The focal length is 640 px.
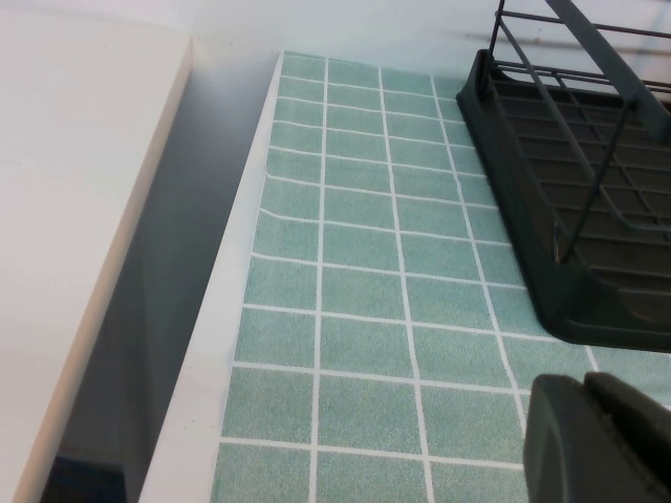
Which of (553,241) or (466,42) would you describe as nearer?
(553,241)

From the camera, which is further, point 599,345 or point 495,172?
point 495,172

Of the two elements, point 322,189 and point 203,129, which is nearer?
point 322,189

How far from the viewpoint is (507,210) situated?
1.418 ft

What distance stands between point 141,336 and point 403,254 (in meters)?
0.525

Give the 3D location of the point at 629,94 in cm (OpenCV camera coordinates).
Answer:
(13.4, -7.5, 29.7)

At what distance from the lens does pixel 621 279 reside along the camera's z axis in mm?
353

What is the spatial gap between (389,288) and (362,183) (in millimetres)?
109

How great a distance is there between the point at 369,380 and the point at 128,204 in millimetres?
197

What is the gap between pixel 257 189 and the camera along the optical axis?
0.426 m

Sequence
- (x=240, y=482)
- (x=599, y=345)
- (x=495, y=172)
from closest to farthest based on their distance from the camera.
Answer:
1. (x=240, y=482)
2. (x=599, y=345)
3. (x=495, y=172)

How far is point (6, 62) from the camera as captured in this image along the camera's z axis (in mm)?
510

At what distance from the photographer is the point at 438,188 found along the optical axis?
46.1cm

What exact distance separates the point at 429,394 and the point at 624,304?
114 millimetres

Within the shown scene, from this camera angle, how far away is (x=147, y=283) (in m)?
0.785

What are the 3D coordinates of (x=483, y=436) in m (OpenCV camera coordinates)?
(0.067, 0.082, 0.294)

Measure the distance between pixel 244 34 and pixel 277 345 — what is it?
381 mm

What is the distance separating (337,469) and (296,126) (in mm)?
303

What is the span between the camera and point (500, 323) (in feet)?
1.171

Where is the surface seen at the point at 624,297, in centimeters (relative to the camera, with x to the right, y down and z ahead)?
(14.9, 2.1, 33.6)

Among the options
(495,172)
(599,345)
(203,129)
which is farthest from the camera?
(203,129)

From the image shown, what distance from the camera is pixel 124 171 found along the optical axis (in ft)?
1.391

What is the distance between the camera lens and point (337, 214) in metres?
0.416
